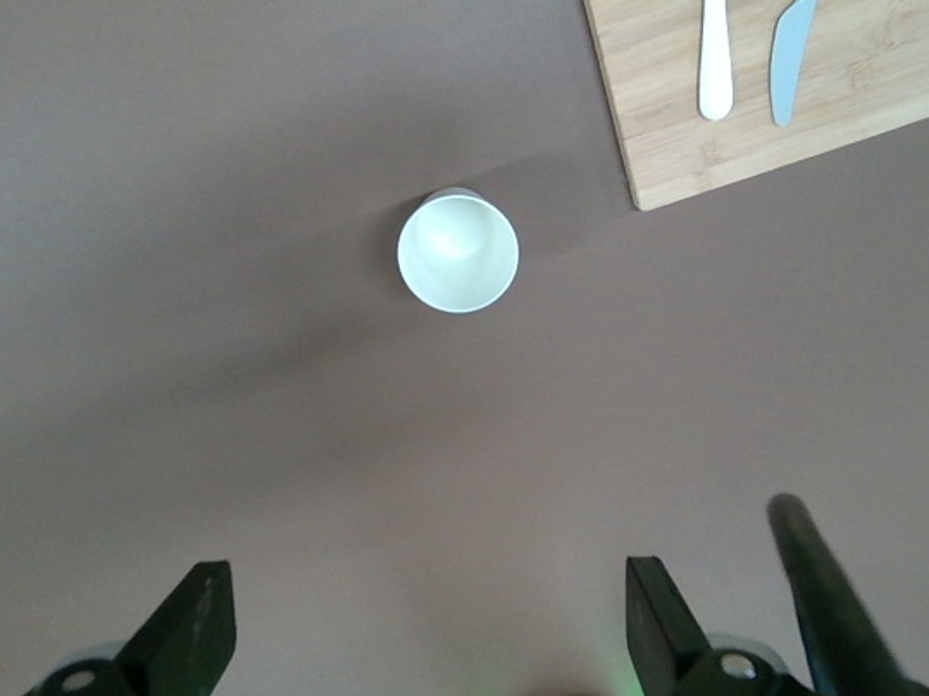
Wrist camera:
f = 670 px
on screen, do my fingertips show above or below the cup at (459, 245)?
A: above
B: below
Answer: B: below
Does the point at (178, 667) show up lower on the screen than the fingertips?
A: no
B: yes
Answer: B: yes
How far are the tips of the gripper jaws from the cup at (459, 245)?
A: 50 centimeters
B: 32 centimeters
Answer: B: 32 centimeters
